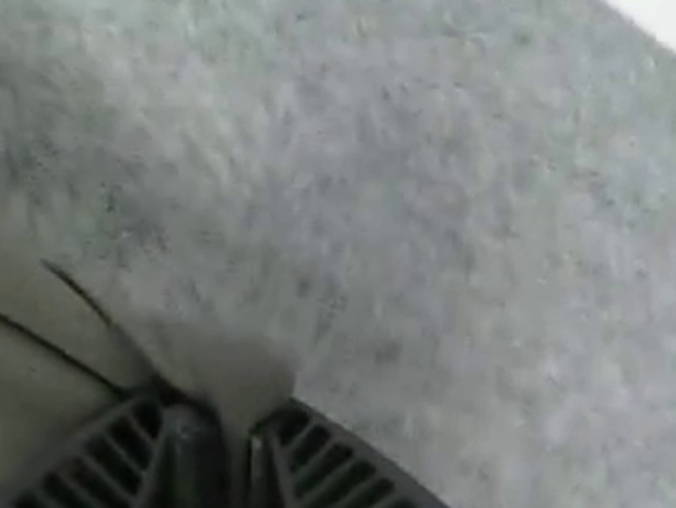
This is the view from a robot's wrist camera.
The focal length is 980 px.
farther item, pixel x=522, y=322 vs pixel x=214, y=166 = Pixel x=522, y=322
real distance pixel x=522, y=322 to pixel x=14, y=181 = 15.7 centimeters
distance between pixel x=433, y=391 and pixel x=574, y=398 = 5.4 centimeters
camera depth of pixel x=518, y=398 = 29.8 centimeters
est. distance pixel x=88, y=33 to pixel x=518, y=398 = 16.2 centimeters
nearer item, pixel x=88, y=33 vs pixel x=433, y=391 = Pixel x=88, y=33
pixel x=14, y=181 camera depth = 22.7 centimeters
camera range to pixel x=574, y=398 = 30.9 centimeters
